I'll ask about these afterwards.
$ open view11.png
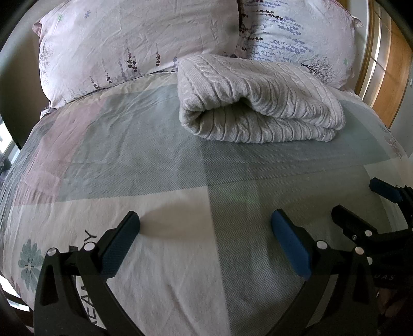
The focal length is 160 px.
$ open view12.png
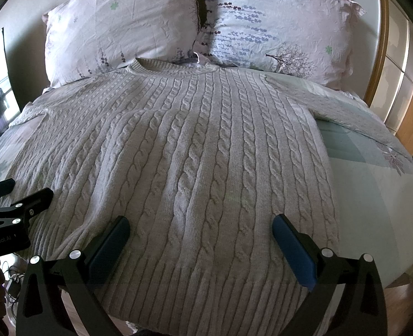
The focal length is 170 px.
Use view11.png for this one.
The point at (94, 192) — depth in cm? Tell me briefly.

Around 12.2 cm.

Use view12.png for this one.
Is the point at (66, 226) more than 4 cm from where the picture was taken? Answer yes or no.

Yes.

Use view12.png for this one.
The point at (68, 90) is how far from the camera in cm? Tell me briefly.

Depth: 32.3 cm.

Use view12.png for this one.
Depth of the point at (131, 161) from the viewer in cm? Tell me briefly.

Depth: 13.9 cm.

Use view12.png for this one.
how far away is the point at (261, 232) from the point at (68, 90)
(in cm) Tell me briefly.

Estimated: 54.0 cm.

